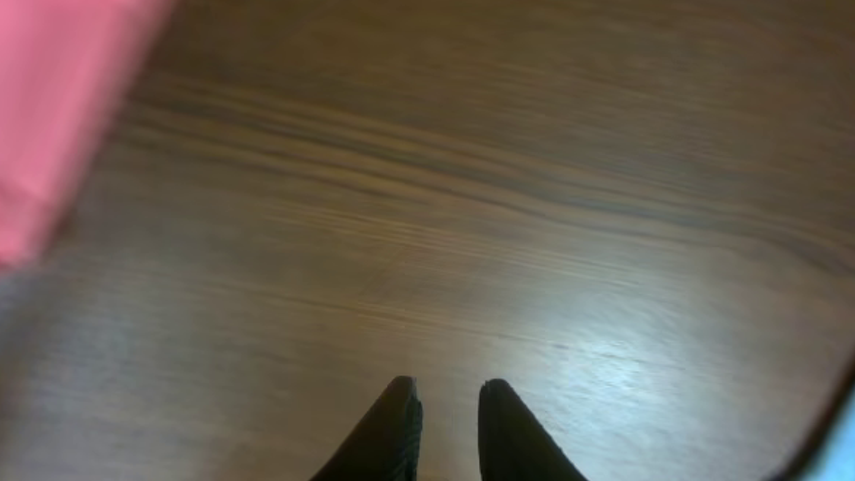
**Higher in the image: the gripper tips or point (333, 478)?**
The gripper tips.

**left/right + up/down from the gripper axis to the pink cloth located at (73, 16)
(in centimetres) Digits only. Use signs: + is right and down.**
(-16.9, -7.0)

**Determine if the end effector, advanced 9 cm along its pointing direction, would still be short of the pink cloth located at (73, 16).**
Yes.

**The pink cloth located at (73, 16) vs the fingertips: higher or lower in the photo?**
Higher.

